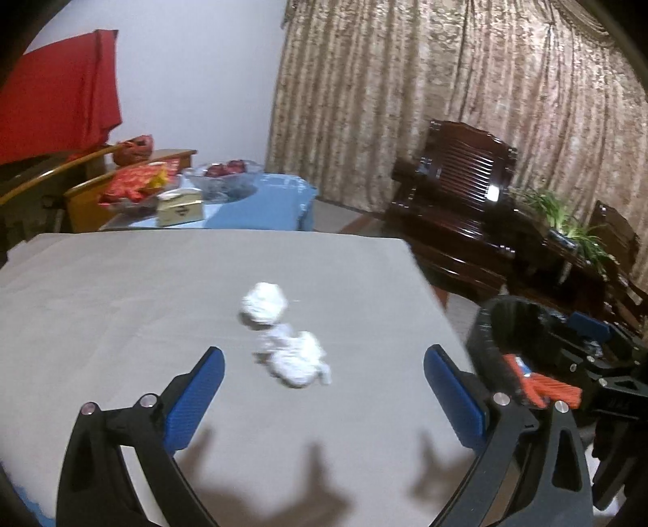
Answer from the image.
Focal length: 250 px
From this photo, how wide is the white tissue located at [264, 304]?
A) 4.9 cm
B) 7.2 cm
A
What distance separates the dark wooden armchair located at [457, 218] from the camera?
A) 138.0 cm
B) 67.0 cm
A
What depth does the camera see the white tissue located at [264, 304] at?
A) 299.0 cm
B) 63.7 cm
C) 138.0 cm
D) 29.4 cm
D
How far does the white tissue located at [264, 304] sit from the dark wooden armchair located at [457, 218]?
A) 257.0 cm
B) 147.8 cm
B
